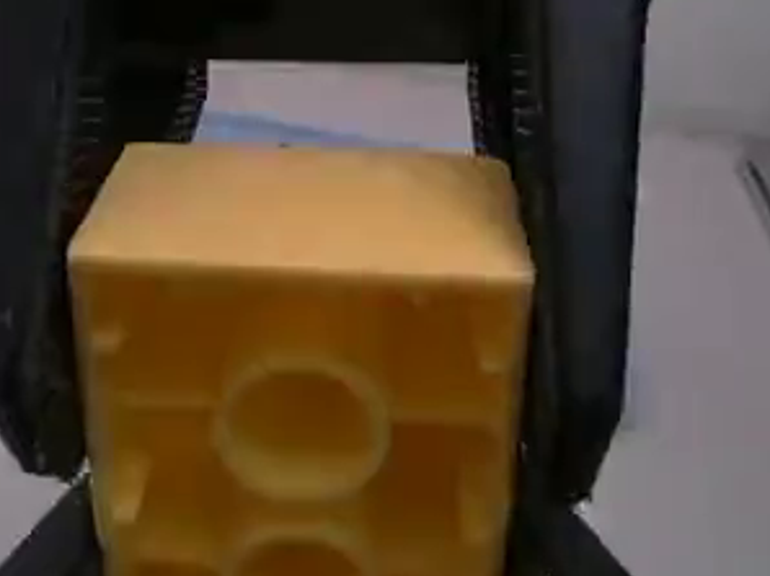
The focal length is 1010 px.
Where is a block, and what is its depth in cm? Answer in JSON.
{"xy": [303, 481], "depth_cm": 7.2}
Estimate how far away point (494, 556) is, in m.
0.076
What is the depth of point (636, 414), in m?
0.553
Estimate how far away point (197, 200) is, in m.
0.078
